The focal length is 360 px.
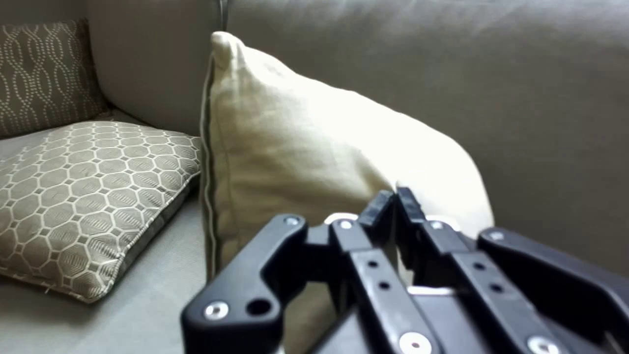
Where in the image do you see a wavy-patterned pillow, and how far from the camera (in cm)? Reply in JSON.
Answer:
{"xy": [44, 78], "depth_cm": 125.3}

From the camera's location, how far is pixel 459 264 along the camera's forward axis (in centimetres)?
9.8

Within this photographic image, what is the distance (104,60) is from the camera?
3.878ft

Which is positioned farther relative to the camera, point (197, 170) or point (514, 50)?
point (197, 170)

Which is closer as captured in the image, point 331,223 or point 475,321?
point 475,321

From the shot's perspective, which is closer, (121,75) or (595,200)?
(595,200)

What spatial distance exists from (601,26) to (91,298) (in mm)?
738

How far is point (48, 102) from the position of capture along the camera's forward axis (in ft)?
4.26

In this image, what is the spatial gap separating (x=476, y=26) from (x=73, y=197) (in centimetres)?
66.5

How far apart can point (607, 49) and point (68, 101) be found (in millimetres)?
1547

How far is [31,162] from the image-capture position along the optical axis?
687 millimetres

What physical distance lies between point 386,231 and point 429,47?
0.41 m

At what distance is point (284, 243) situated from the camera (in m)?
0.11

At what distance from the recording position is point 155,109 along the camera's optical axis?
107.0cm

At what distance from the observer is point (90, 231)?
0.58 m

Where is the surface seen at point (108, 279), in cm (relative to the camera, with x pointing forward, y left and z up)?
(56.2, 32.5, -15.8)

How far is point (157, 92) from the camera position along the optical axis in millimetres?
1032

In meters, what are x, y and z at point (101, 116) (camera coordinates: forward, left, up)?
(1.346, 0.804, 0.228)
